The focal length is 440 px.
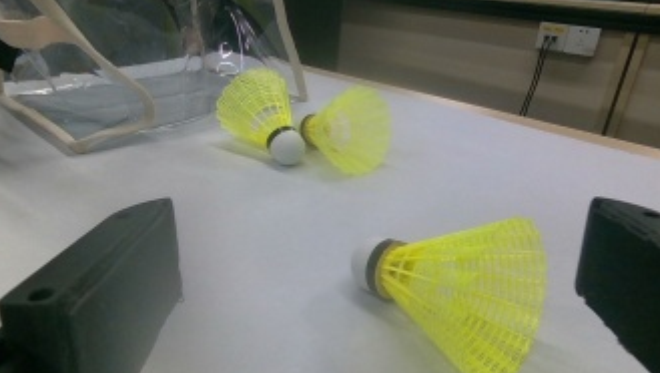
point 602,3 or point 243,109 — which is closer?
point 243,109

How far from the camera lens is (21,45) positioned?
0.962ft

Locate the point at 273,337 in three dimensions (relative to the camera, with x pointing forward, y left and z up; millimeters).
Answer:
(182, 23, -63)

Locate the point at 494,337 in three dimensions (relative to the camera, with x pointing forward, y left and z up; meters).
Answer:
(0.180, -0.069, -0.063)

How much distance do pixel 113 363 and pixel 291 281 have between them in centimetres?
15.6

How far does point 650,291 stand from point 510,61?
64.17 inches

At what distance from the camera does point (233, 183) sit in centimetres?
30.6

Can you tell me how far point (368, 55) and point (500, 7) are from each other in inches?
23.62

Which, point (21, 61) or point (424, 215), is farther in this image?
point (21, 61)

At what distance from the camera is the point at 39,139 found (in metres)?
0.364

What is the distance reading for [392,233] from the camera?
0.255m

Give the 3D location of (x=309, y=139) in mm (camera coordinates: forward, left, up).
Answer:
(353, 16, 38)

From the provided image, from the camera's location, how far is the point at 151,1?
345 millimetres

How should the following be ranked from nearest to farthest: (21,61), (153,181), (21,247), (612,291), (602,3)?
(612,291)
(21,247)
(153,181)
(21,61)
(602,3)

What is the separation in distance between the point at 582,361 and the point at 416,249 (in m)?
0.081

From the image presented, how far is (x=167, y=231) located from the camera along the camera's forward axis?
0.079 meters

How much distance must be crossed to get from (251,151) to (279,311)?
0.609 ft

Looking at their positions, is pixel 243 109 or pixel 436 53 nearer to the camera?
pixel 243 109

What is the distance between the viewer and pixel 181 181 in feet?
1.002

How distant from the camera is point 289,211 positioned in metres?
0.274

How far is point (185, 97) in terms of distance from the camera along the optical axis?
15.56 inches

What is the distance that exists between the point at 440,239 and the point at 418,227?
87mm

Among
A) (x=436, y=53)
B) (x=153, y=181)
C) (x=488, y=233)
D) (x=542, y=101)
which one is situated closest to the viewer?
(x=488, y=233)
